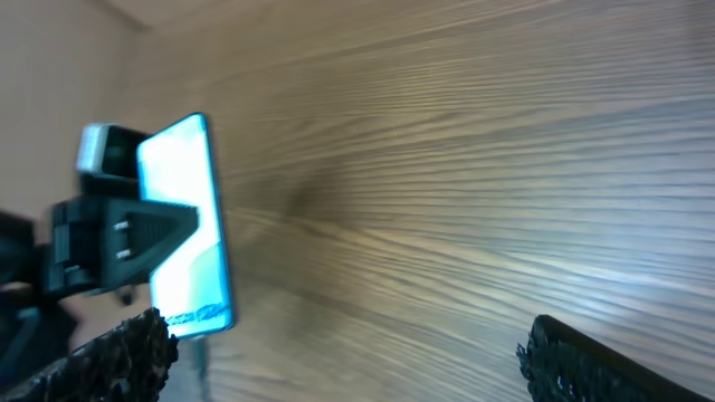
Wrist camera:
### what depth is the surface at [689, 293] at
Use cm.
21.5 centimetres

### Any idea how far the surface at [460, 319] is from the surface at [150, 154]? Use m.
0.282 metres

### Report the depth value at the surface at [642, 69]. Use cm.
25.7 centimetres

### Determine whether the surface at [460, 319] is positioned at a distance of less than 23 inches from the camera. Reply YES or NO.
YES

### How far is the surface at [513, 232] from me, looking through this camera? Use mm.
280 millimetres

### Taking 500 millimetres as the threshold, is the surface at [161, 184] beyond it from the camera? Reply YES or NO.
NO

